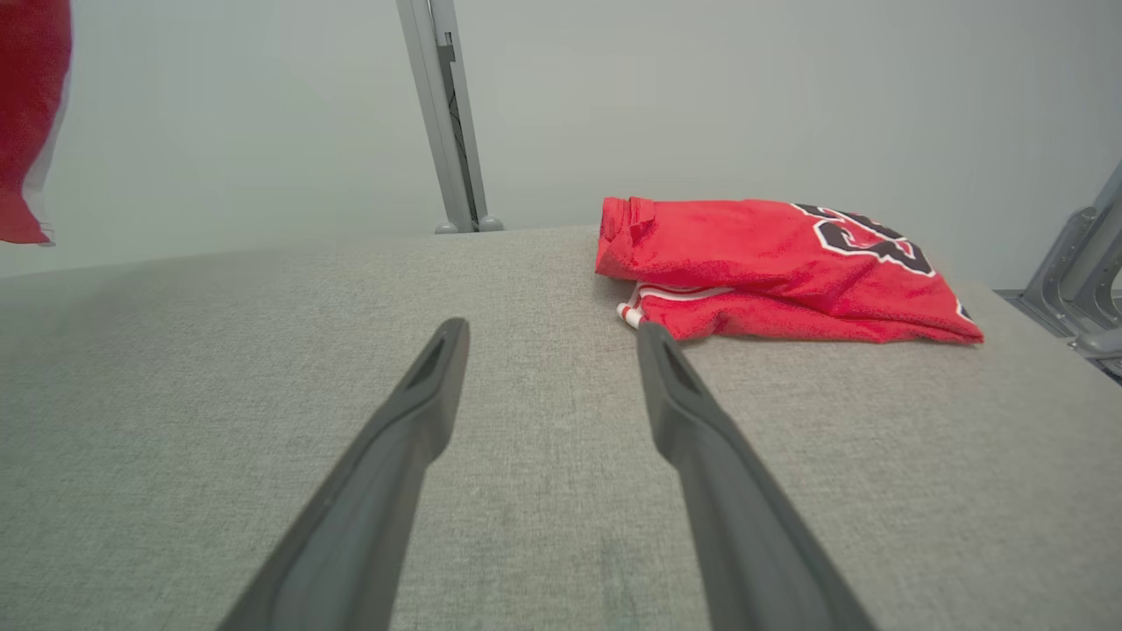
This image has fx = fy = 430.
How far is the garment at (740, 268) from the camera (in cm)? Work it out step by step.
Actual span: about 21.0 cm
Opposite edges: (596, 266), (938, 273)
Span in pixels = sqrt((938 - 596)^2 + (273 - 266)^2) = 342 px
Depth = focal length * actual span / span in pixels = 430 * 21.0 / 342 = 26.4 cm
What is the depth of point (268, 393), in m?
0.226
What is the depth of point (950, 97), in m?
0.561
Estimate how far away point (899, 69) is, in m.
0.544
